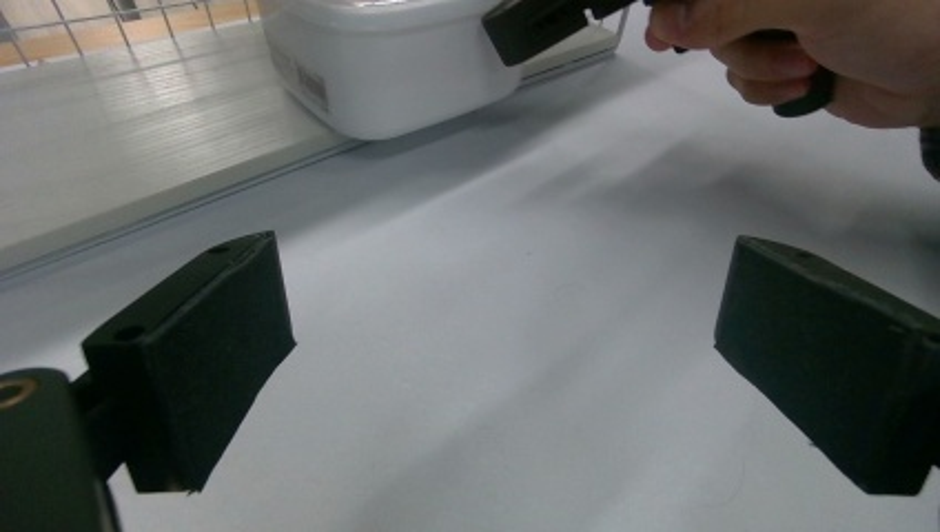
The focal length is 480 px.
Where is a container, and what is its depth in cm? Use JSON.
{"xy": [389, 65], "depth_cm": 20.1}
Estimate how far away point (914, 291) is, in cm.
21.3
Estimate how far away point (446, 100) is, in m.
0.228
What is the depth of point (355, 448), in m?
0.148
